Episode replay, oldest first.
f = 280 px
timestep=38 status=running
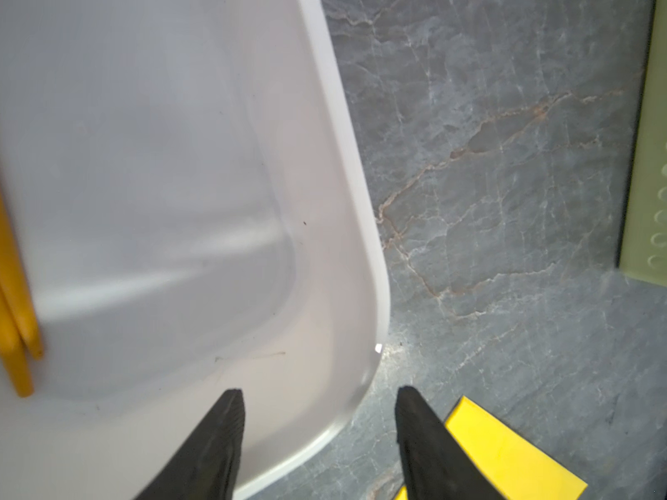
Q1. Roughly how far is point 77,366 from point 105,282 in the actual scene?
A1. 1.5 in

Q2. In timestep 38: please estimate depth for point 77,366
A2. 4.7 in

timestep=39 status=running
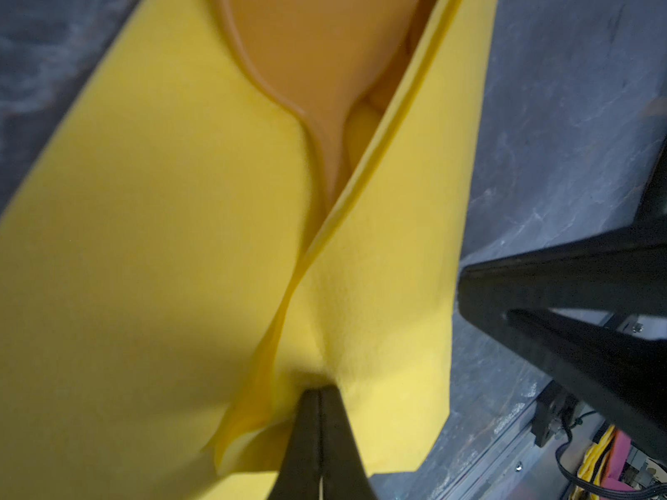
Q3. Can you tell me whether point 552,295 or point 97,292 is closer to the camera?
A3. point 97,292

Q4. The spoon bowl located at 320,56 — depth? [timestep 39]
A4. 2.4 in

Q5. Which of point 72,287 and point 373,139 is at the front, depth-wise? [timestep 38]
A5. point 72,287

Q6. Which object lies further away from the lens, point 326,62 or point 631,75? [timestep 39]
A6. point 631,75

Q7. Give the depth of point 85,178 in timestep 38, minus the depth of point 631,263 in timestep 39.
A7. 1.4 in

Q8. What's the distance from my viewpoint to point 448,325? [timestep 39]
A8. 4.8 in

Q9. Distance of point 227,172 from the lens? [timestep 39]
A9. 2.3 in

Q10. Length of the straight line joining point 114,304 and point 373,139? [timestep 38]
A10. 5.7 in

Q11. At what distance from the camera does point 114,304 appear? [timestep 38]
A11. 4.7 in

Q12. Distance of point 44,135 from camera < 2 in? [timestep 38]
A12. no

